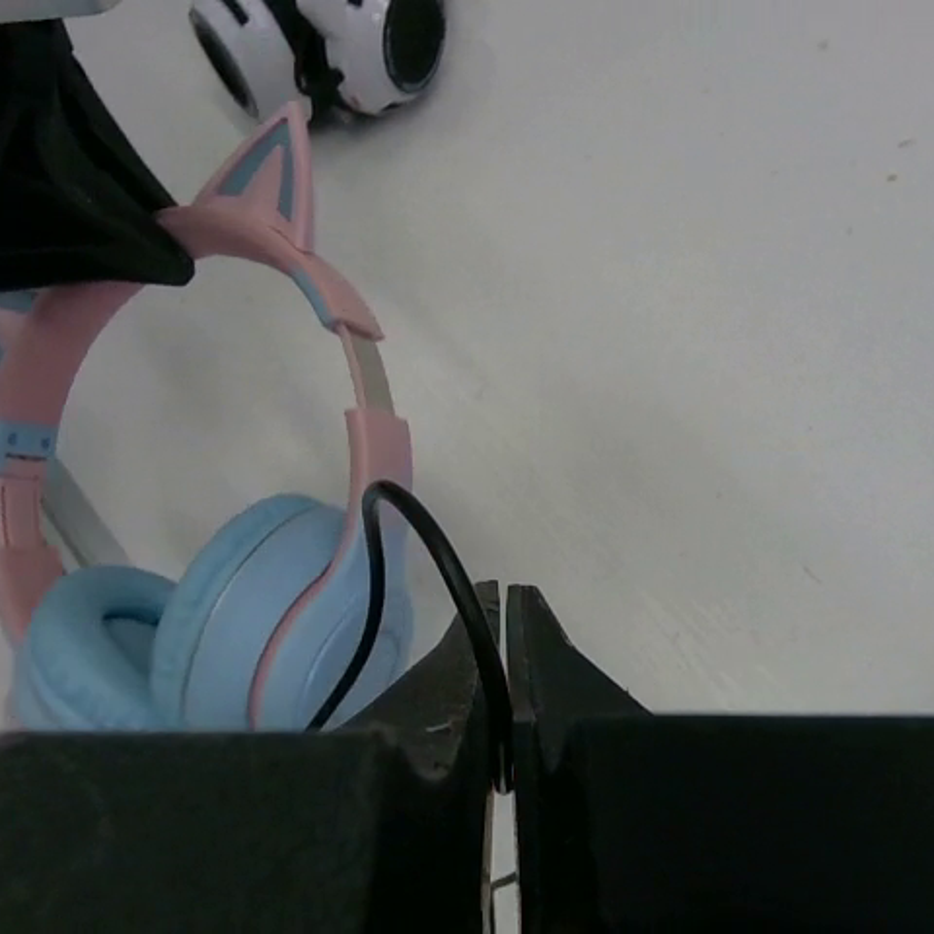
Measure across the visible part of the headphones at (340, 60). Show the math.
Actual span ≈ 13.9 cm
Edges: (209, 60), (438, 60)
Span in the image = 438 - 209 = 229 px
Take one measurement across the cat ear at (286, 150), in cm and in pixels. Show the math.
Actual span ≈ 3.7 cm
Edges: (258, 215), (303, 114)
Span in the image = sqrt((303 - 258)^2 + (215 - 114)^2) = 111 px
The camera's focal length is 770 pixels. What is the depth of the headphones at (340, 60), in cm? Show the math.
Depth = focal length * actual span / span in the image = 770 * 13.9 / 229 = 46.7 cm
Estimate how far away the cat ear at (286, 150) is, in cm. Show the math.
Depth = focal length * actual span / span in the image = 770 * 3.7 / 111 = 25.7 cm
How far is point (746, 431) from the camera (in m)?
0.421
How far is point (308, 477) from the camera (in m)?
0.432
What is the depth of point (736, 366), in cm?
43.3
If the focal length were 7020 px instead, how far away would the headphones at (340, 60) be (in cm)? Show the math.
Depth = focal length * actual span / span in the image = 7020 * 13.9 / 229 = 426.1 cm
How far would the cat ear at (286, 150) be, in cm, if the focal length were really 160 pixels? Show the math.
Depth = focal length * actual span / span in the image = 160 * 3.7 / 111 = 5.3 cm
